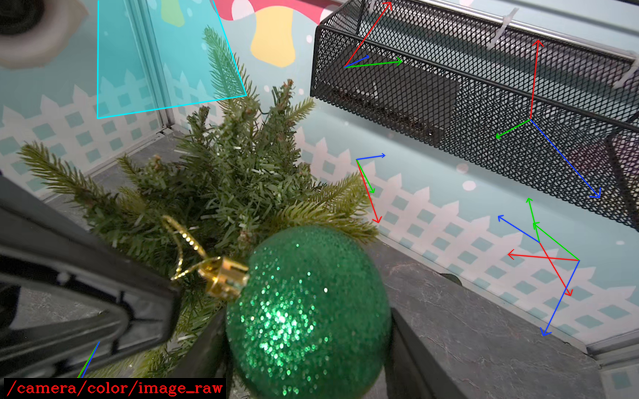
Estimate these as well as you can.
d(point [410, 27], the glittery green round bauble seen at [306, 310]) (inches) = 15.9
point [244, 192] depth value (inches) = 6.0
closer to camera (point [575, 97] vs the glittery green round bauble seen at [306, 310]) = glittery green round bauble seen at [306, 310]
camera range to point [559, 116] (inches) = 8.6
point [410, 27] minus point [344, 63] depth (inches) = 3.1
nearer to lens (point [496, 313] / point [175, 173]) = point [175, 173]
